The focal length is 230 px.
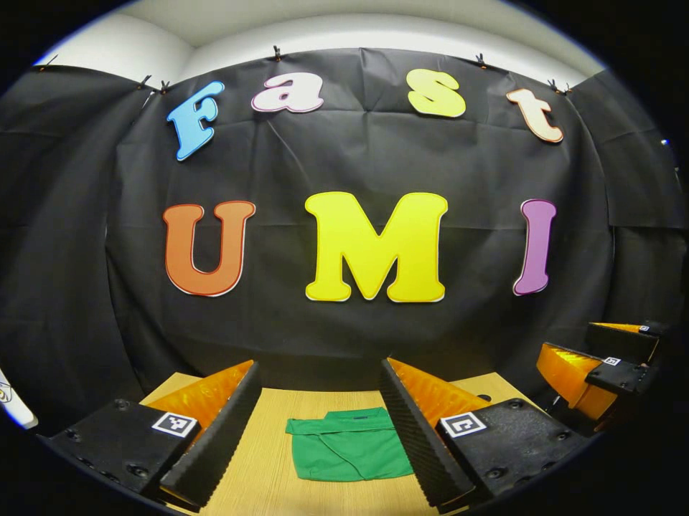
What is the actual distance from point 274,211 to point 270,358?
0.414m

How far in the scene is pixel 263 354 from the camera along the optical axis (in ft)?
1.678

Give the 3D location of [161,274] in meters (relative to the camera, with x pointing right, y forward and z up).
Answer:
(-0.498, 0.480, -0.052)

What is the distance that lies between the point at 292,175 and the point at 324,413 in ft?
2.148

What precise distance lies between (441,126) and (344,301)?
56.9 centimetres

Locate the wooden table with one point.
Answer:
(271,465)

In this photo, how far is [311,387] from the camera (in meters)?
0.531

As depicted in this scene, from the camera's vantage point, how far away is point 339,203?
0.489 metres

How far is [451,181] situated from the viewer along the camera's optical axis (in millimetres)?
497

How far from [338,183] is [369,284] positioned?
264 mm

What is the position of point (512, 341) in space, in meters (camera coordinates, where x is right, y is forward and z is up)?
(0.541, 0.542, -0.295)

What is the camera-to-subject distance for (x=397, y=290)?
1.676ft

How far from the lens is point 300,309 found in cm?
51.0

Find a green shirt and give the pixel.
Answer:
(347,448)

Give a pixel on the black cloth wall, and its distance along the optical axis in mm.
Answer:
(329, 330), 515 mm

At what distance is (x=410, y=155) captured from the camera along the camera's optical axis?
0.481 m

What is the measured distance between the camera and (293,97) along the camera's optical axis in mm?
443
